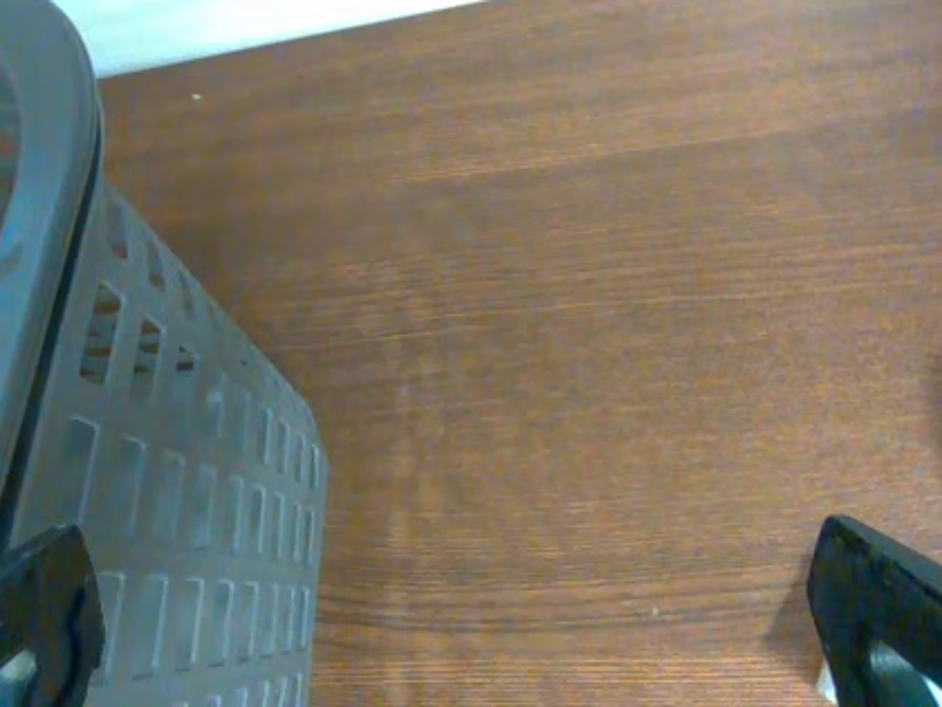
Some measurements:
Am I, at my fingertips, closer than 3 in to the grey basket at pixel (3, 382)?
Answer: no
